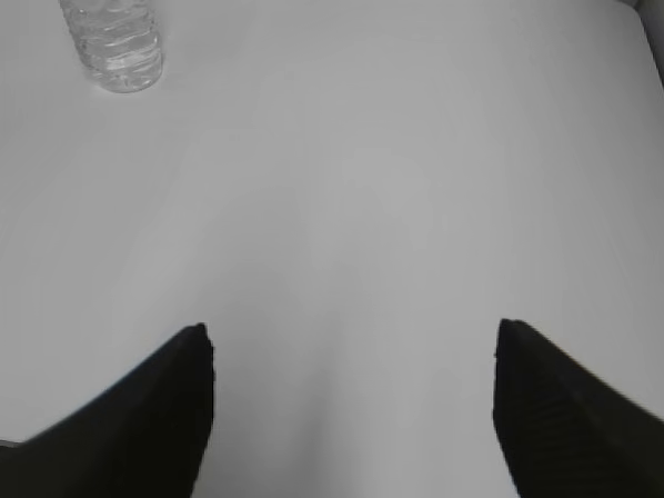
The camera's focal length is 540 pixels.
**Question:** Camera view: the bottle left or right of the gripper?
**Answer:** left

**Question:** What is the forward (approach-axis) distance from the jaw tips to the bottle in inches? No need to be exact.
**Answer:** 14 inches

**Question:** In the wrist-mounted camera's frame, is an up or a down shift needed to point at the bottle?
**Answer:** up

